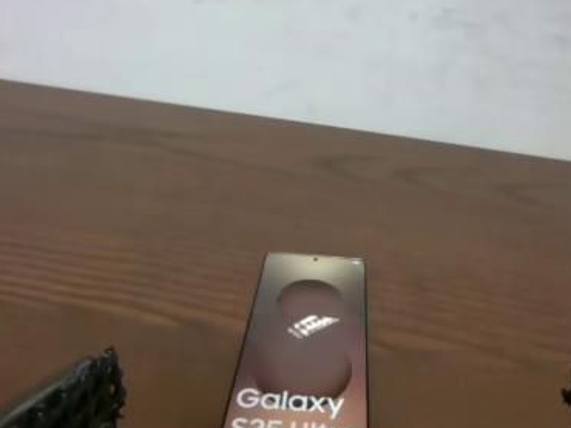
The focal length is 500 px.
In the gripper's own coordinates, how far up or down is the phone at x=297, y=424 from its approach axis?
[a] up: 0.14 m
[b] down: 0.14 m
[b]
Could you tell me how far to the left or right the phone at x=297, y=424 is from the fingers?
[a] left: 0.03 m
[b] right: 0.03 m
[a]
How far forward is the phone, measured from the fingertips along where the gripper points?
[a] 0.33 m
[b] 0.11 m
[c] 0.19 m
[b]
